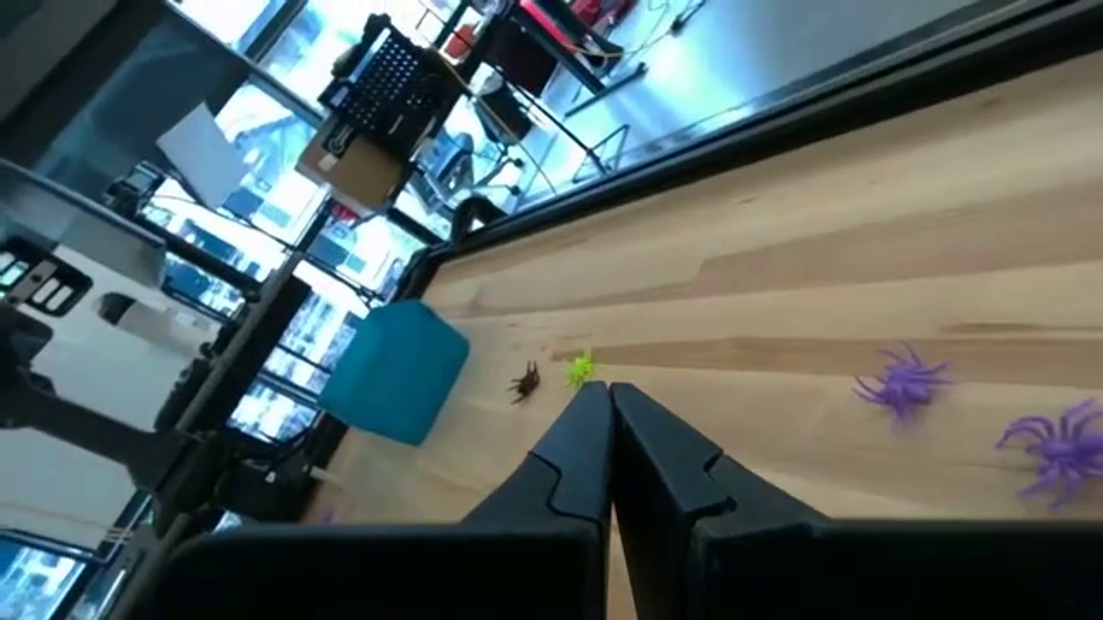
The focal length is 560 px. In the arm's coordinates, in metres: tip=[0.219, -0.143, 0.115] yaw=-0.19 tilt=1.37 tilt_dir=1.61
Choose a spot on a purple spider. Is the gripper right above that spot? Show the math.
Purple spider: at (1065, 446)
Spot straight below the gripper: (932, 608)
Gap right in the image ≈ 0.055 m
Gap up in the image ≈ 0.027 m
Image right, in the arm's axes = (cos(yaw), sin(yaw)) = (cos(-0.19), sin(-0.19)) = (0.982, -0.189)
Image up, in the arm's axes = (-sin(yaw), cos(yaw)) = (0.189, 0.982)
Move = gap right · image right + gap up · image up = 0.055 · (0.982, -0.189) + 0.027 · (0.189, 0.982) = (0.059, 0.016) m
Goal = tip + move = (0.219, -0.143) + (0.059, 0.016) = (0.278, -0.127) m
Length of the move = √(0.059² + 0.016²) = 0.061 m
Lined up (within 0.02 m)? 0.061 ≥ 0.02, so no
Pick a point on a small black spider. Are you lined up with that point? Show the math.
Small black spider: at (526, 384)
Spot straight below the gripper: (932, 608)
Gap right in the image ≈ -0.185 m
Gap up in the image ≈ 0.216 m
Image right, in the arm's axes = (cos(yaw), sin(yaw)) = (cos(-0.19), sin(-0.19)) = (0.982, -0.189)
Image up, in the arm's axes = (-sin(yaw), cos(yaw)) = (0.189, 0.982)
Move = gap right · image right + gap up · image up = -0.185 · (0.982, -0.189) + 0.216 · (0.189, 0.982) = (-0.141, 0.247) m
Goal = tip + move = (0.219, -0.143) + (-0.141, 0.247) = (0.078, 0.104) m
Length of the move = √((-0.141)² + 0.247²) = 0.284 m
Lined up (within 0.02 m)? 0.284 ≥ 0.02, so no
